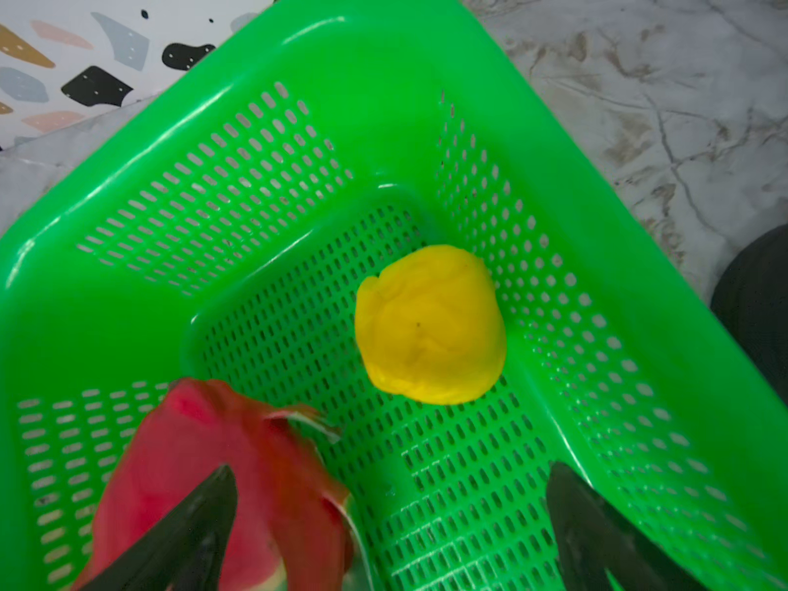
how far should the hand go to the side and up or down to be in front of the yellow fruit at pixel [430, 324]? Right 0.017 meters, up 0.015 meters.
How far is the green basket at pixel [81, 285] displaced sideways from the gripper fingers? Left 0.164 meters.
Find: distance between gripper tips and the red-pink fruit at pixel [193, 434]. 0.083 meters.
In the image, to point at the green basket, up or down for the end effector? Up.
